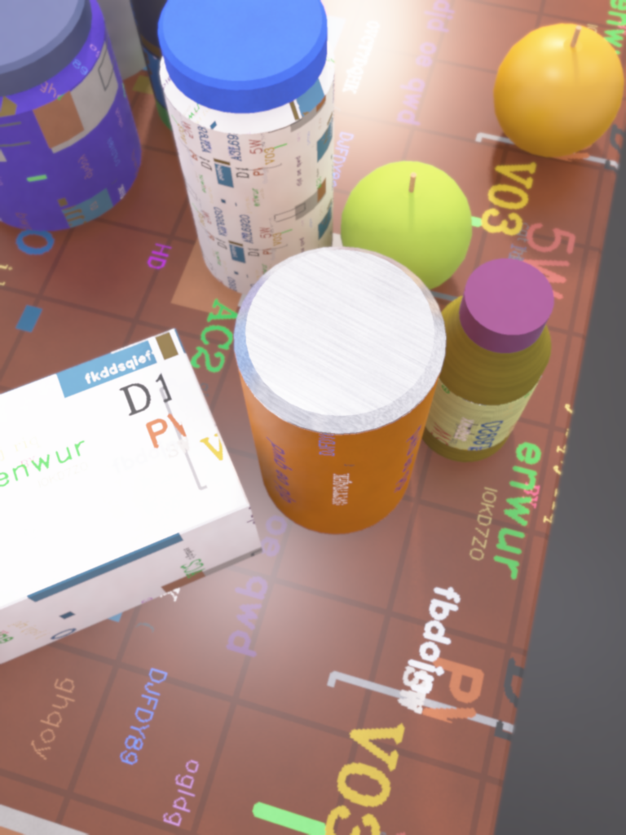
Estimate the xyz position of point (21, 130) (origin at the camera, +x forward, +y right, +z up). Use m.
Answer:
(0.350, -0.122, 0.121)

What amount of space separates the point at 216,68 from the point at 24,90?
104mm

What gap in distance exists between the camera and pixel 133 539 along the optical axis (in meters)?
0.286

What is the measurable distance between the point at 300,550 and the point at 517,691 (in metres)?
0.103

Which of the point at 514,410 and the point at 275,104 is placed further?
the point at 514,410

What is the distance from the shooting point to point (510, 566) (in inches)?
13.74

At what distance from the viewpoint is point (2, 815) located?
1.033 ft

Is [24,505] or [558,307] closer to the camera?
[24,505]

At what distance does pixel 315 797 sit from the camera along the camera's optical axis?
316 mm

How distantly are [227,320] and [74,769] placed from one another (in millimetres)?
204

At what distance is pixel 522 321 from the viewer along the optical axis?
0.277m

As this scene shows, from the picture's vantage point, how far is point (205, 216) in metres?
0.352

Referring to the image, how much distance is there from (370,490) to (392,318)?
73 mm

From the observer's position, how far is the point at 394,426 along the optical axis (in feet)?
0.829

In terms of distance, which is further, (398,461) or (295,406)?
(398,461)

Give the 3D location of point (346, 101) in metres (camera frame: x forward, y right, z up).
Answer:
(0.450, 0.018, 0.171)

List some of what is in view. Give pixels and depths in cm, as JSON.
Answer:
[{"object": "can", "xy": [338, 383], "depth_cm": 24.9}, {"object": "jar", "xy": [252, 128], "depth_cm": 29.4}]

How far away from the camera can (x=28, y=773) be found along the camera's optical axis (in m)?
0.320
